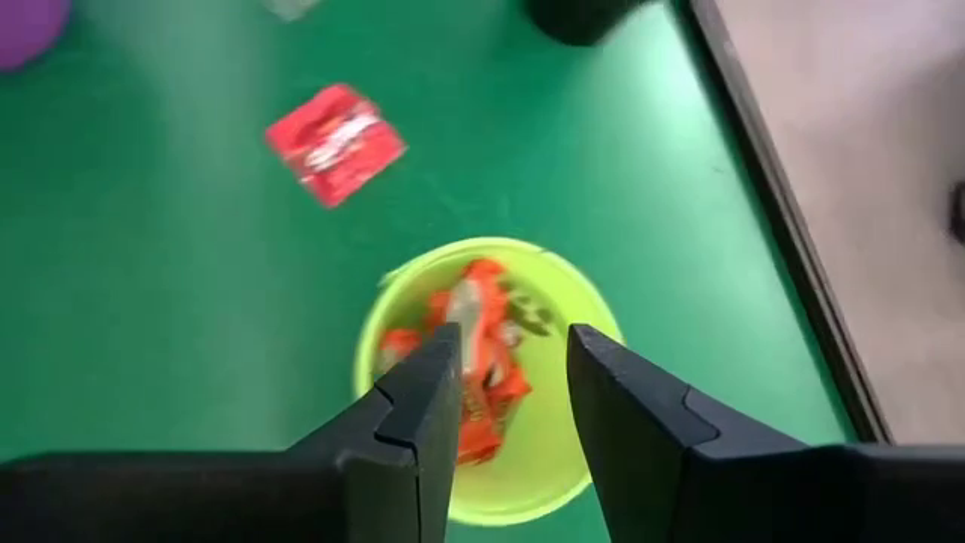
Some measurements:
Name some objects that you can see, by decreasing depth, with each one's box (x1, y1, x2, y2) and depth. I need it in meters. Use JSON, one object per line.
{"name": "red packet", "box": [265, 84, 406, 207], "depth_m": 0.372}
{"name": "red packet", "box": [487, 360, 532, 434], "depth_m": 0.345}
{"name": "red packet", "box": [457, 380, 502, 465], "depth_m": 0.315}
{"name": "lime green bowl", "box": [354, 238, 623, 526], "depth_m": 0.282}

